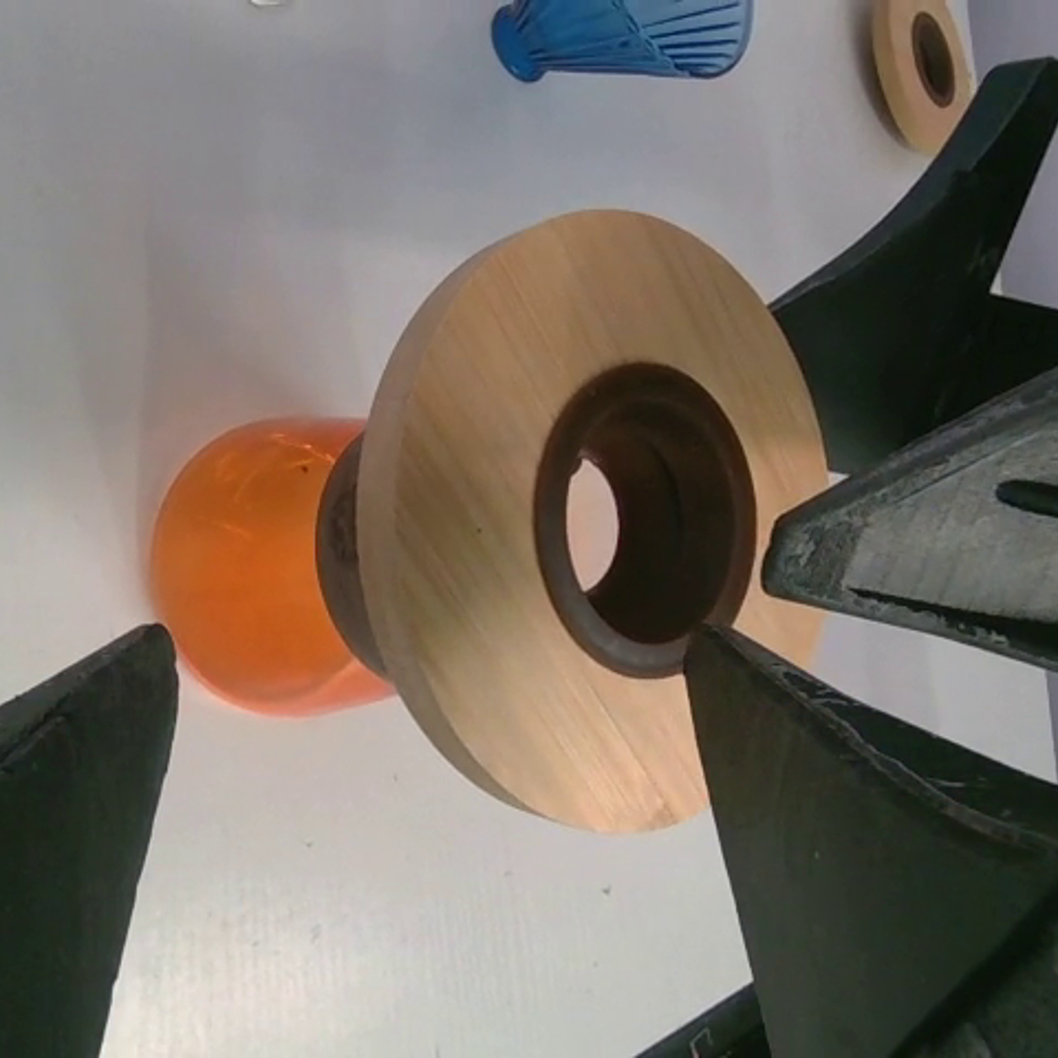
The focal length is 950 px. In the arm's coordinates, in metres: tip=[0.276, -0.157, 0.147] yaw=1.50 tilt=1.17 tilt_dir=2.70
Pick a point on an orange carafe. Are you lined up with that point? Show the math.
Orange carafe: at (239, 600)
Spot straight below the gripper: (411, 646)
Gap right in the picture ≈ 0.029 m, after correcting for the viewing angle (in raw pixels, the point is left of the landing spot)
Gap up in the picture ≈ 0.016 m
Picture right, in the arm's axes = (cos(yaw), sin(yaw)) = (cos(1.50), sin(1.50)) = (0.071, 0.997)
Picture up, in the arm's axes = (-sin(yaw), cos(yaw)) = (-0.997, 0.071)
Move = gap right × picture right + gap up × picture up = 0.029 × (0.071, 0.997) + 0.016 × (-0.997, 0.071) = (-0.014, 0.030) m
Goal = tip + move = (0.276, -0.157) + (-0.014, 0.030) = (0.262, -0.127) m
Distance to move = √((-0.014)² + 0.030²) = 0.033 m
Lined up (within 0.02 m)? 0.033 ≥ 0.02, so no
